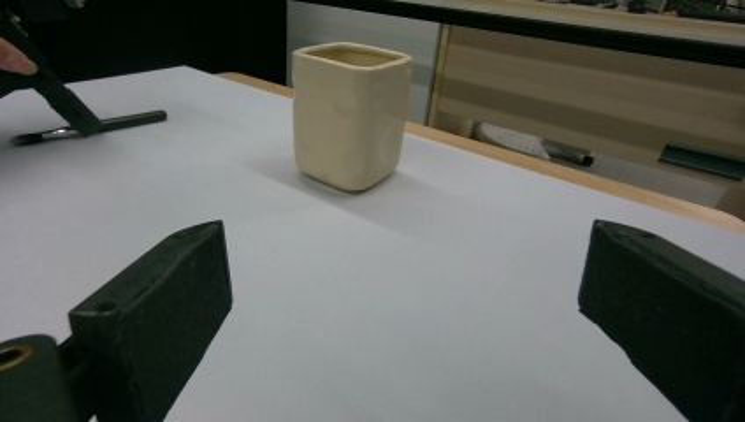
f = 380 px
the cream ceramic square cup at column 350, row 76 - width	3.8 in.
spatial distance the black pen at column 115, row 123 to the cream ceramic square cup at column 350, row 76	11.5 in.
